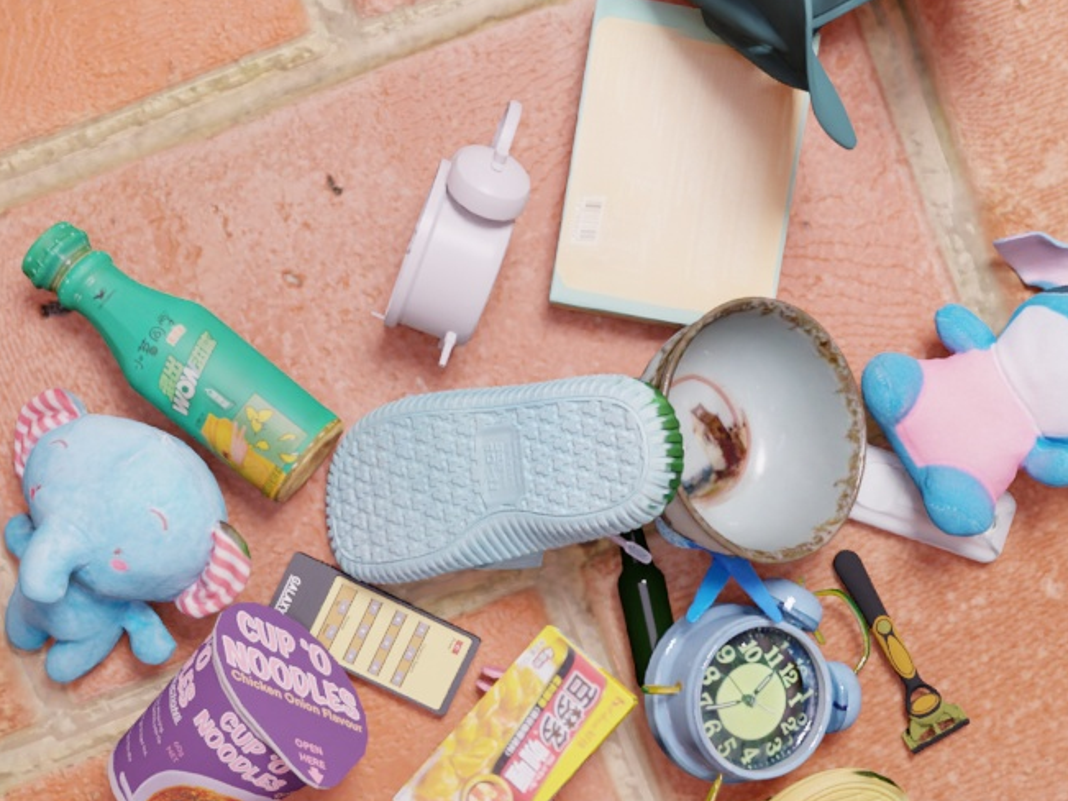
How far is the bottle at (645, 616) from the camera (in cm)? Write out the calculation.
Opposite edges: (638, 528), (639, 684)
Real size parallel to the image plane ≈ 10.2 cm
Size in pixels = √((639 - 638)² + (684 - 528)²) = 156 px
Focal length ≈ 1510 px
Distance = focal length × real size / size in pixels = 1510 × 10.2 / 156 = 98.7 cm
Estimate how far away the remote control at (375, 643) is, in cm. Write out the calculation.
Opposite edges: (276, 588), (462, 680)
Real size parallel to the image plane ≈ 13.5 cm
Size in pixels = √((462 - 276)² + (680 - 588)²) = 208 px
Distance = focal length × real size / size in pixels = 1510 × 13.5 / 208 = 98.0 cm
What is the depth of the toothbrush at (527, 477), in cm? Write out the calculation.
Opposite edges: (381, 491), (680, 459)
Real size parallel to the image plane ≈ 19.2 cm
Size in pixels = √((680 - 381)² + (491 - 459)²) = 301 px
Distance = focal length × real size / size in pixels = 1510 × 19.2 / 301 = 96.3 cm
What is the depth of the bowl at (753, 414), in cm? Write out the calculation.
Opposite edges: (753, 296), (753, 564)
Real size parallel to the image plane ≈ 16.5 cm
Size in pixels = 564 - 296 = 268 px
Distance = focal length × real size / size in pixels = 1510 × 16.5 / 268 = 93.0 cm
